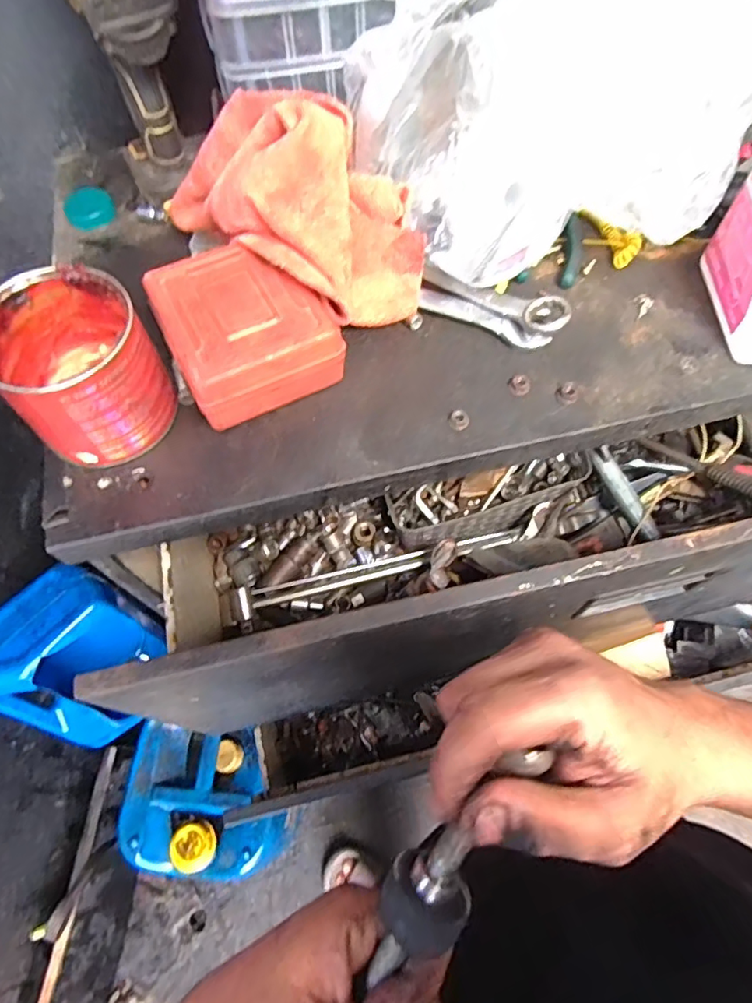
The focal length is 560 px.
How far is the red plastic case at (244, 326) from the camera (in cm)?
42.6
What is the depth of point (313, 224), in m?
0.38
